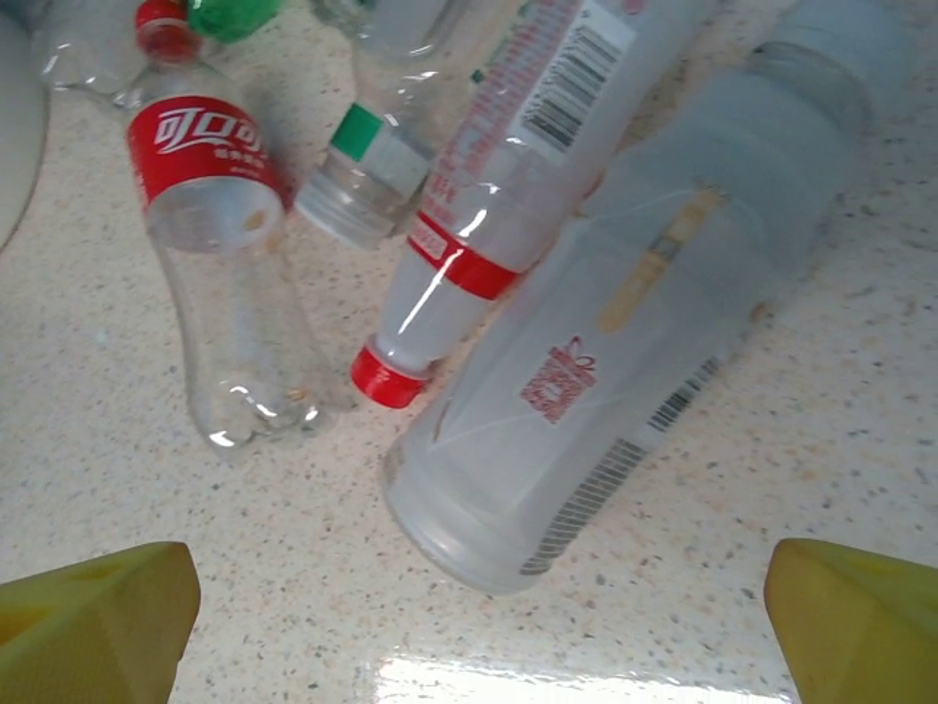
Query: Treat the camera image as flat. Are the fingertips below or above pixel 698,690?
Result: above
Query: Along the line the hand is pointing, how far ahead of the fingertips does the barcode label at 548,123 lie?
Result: roughly 0.129 meters
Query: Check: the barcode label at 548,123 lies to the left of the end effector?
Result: no
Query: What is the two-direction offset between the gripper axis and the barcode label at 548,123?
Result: 0.023 meters to the right, 0.058 meters up
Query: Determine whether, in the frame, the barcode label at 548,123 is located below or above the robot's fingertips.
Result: above
